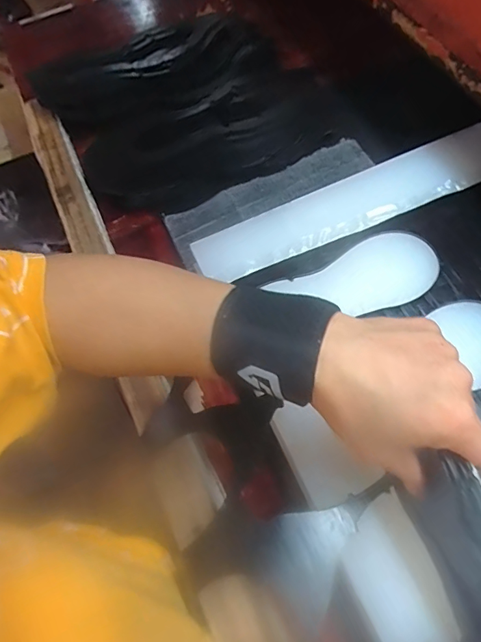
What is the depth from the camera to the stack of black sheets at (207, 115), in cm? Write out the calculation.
Edge pixels: (83, 169), (314, 72)
True size across the view ≈ 29.6 cm
Size in the image = sqrt((314 - 83)^2 + (169 - 72)^2) = 251 px
Focal length ≈ 450 px
Distance = focal length * true size / size in the image = 450 * 29.6 / 251 = 53.1 cm
